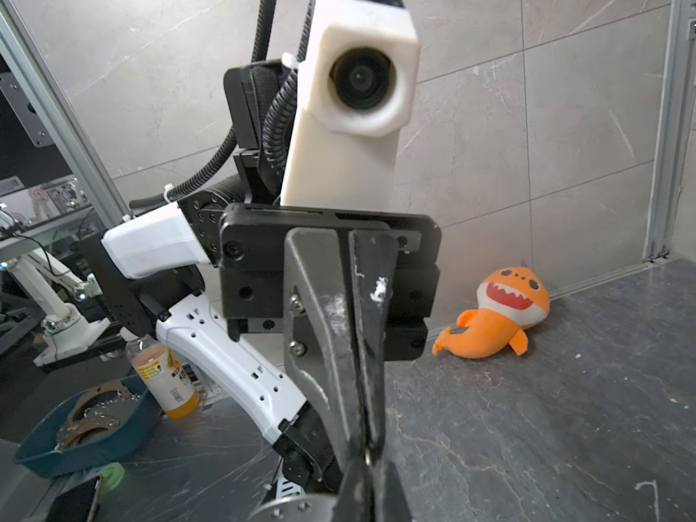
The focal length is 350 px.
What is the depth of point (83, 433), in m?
0.692
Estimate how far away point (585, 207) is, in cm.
74.7
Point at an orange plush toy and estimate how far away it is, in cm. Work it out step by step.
Position in the image: (514, 301)
Edges: (470, 358), (536, 277)
Size in pixels = sqrt((536 - 470)**2 + (358 - 277)**2) = 104 px
Physical size ~ 18.4 cm
Depth = focal length * physical size / size in pixels = 350 * 18.4 / 104 = 61.9 cm
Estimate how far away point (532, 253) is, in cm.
77.1
